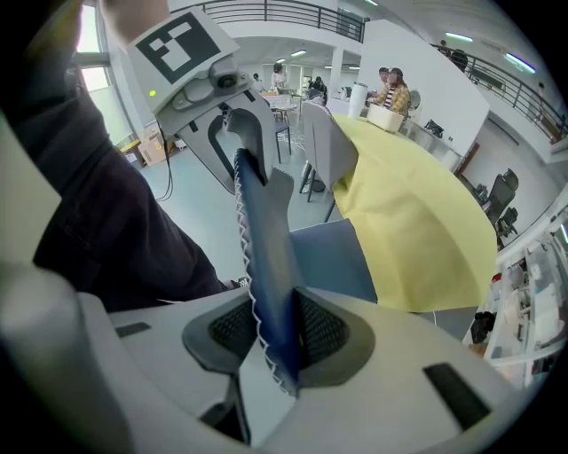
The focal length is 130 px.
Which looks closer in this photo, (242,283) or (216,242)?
(242,283)

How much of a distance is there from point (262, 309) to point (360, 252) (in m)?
0.509

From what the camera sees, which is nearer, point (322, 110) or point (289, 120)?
point (322, 110)

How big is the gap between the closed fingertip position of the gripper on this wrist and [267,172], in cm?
12.4

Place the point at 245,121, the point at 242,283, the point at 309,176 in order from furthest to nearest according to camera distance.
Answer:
the point at 309,176, the point at 242,283, the point at 245,121

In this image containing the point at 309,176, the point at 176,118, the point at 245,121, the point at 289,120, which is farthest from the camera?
the point at 289,120

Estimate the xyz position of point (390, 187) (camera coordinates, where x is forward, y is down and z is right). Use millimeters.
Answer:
(348, -106, 341)

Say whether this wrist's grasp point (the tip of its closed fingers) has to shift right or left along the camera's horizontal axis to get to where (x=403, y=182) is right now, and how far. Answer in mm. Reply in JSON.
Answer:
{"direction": "right", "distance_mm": 359}

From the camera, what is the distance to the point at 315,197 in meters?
1.296

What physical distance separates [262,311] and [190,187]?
74.84 inches

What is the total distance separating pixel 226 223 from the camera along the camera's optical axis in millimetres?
1177

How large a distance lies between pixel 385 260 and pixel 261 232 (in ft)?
1.560

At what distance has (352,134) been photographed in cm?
47.2

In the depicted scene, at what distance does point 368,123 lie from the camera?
26.02 inches

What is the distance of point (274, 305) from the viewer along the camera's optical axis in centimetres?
8.3

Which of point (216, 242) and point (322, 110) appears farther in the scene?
point (216, 242)

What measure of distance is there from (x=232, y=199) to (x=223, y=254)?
0.621 meters

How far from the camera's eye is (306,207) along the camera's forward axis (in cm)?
122.3

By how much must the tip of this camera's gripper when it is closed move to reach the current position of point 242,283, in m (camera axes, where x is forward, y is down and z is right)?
(0.717, 0.362, -0.254)

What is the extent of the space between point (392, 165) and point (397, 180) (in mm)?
65

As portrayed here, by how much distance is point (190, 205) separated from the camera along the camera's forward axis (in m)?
1.323

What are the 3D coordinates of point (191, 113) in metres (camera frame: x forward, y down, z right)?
(0.097, -0.108, -0.091)

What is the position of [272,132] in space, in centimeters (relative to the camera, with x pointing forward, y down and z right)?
(14.0, -10.4, -1.1)

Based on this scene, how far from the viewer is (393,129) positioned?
0.581m

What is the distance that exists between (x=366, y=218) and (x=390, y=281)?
24.5 cm

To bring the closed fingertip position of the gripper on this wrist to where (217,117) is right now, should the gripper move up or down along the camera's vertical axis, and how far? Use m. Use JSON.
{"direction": "up", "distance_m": 0.164}

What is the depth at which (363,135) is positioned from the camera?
19.09 inches
